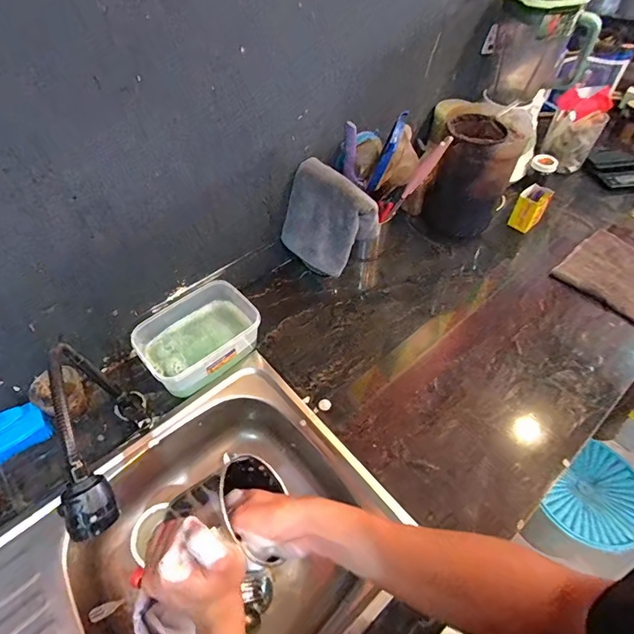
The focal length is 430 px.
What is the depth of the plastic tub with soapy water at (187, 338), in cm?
75.8
